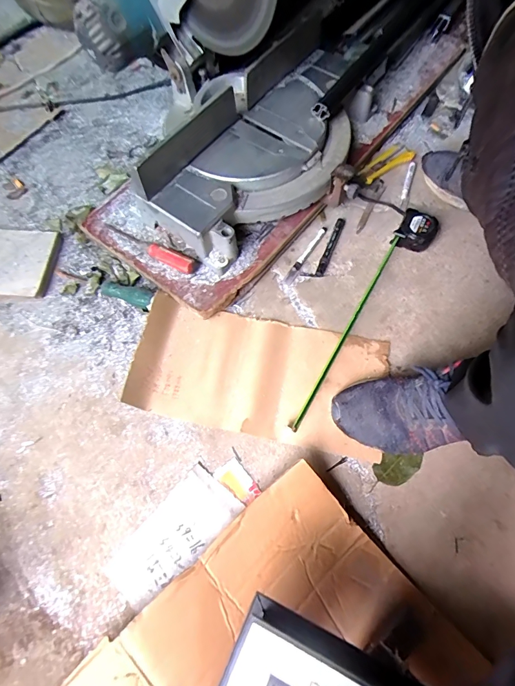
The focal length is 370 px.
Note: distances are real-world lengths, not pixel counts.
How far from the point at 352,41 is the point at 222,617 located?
1.048m

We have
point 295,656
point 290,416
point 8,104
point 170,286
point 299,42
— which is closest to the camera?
point 295,656

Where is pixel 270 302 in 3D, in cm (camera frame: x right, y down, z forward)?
(2.3, -6.9, 64.2)

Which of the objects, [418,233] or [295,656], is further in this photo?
[418,233]

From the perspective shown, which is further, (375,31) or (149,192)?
(375,31)

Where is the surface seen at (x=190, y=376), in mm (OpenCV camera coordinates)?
(-106, 53, 590)

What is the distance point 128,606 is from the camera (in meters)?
0.471

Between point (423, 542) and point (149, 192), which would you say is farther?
point (149, 192)

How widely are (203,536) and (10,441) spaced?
0.311 metres

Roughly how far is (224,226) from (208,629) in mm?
535

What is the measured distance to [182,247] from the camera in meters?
0.647

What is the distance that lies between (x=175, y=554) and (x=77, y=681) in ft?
0.496

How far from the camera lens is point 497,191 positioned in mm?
147

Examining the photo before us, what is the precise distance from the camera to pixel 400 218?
709mm

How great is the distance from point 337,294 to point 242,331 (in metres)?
0.176

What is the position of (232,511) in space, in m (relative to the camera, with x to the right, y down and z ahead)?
(-0.034, 0.233, 0.517)

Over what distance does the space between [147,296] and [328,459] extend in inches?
14.81

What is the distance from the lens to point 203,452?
54.5 cm

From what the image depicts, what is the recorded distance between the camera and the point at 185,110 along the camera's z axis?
0.672 metres

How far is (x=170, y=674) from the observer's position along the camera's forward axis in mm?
410

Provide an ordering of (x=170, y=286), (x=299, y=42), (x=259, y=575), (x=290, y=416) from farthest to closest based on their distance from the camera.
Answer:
(x=299, y=42) > (x=170, y=286) > (x=290, y=416) > (x=259, y=575)

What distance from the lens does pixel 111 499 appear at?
519mm

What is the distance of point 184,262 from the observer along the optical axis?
0.607m
